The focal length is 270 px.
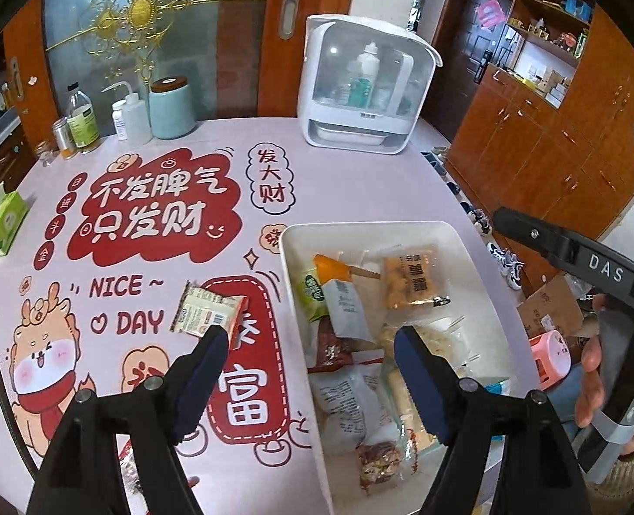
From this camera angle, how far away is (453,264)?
1.121 feet

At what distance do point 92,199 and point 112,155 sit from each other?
0.152 m

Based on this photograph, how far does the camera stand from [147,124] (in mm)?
469

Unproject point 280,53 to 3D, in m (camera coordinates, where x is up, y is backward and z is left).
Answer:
(0.484, -0.496, 0.082)

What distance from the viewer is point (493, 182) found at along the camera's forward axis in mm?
1581

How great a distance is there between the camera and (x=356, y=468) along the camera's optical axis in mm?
222

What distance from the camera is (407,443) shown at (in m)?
0.230

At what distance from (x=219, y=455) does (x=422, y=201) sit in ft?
1.764

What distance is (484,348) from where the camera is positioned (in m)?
0.278

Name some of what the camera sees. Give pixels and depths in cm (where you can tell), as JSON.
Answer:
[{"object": "white tray", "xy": [371, 226], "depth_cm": 31.9}, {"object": "loose cream packet", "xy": [206, 309], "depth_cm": 29.0}, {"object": "orange-and-grey bar", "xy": [340, 292], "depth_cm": 29.8}, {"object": "teal canister", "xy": [173, 109], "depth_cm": 45.3}, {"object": "green tissue box", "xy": [3, 222]}]

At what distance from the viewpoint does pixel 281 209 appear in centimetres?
42.5

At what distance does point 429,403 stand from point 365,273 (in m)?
0.289

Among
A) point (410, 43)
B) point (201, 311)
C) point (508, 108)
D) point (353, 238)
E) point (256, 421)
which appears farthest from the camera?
point (508, 108)

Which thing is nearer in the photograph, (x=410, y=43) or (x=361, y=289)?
(x=361, y=289)

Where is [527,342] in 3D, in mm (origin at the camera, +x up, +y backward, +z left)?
(-149, -350, -377)

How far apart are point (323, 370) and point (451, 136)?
9.693 feet

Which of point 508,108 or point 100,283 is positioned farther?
point 508,108

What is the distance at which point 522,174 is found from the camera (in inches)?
51.75
